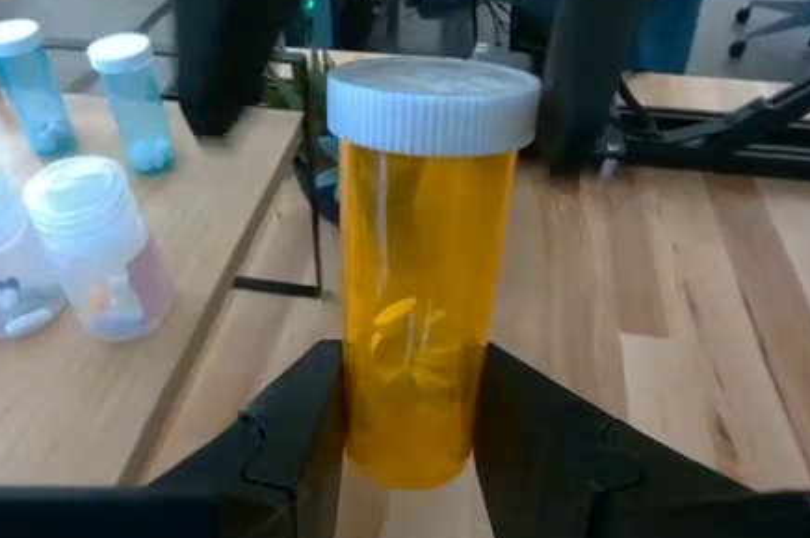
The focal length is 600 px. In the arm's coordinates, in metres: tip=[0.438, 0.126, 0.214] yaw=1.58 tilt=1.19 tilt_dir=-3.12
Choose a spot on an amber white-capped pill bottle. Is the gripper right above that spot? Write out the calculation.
Amber white-capped pill bottle: pixel (422, 281)
Spot straight below the gripper: (416, 371)
Offset right in the picture ~ 0.000 m
Offset up in the picture ~ -0.009 m (measured in the arm's xy plane; from this camera angle, the point appears above the landing spot)
Picture right, in the arm's axes = (cos(yaw), sin(yaw)) = (cos(1.58), sin(1.58)) = (-0.009, 1.000)
Picture up, in the arm's axes = (-sin(yaw), cos(yaw)) = (-1.000, -0.009)
Move = offset right * picture right + offset up * picture up = 0.000 * (-0.009, 1.000) + (-0.009) * (-1.000, -0.009) = (0.009, 0.000) m
Goal = tip + move = (0.438, 0.126) + (0.009, 0.000) = (0.447, 0.126) m
Length of the move = sqrt(0.009**2 + 0.000**2) = 0.009 m
Lined up (within 0.02 m)? 0.009 < 0.02, so yes
